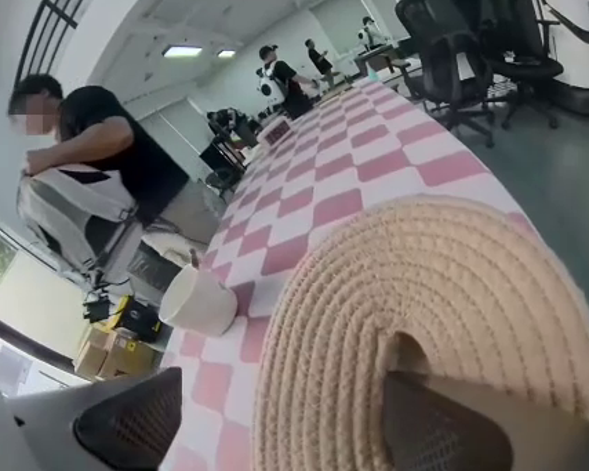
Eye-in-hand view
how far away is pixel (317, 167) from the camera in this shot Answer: ~463 millimeters.
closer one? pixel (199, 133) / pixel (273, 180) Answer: Pixel (273, 180).
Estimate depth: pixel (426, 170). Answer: ~270 millimeters.
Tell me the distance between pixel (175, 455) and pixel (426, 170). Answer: ~536 millimeters.
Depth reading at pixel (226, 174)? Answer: ~4203 millimeters.
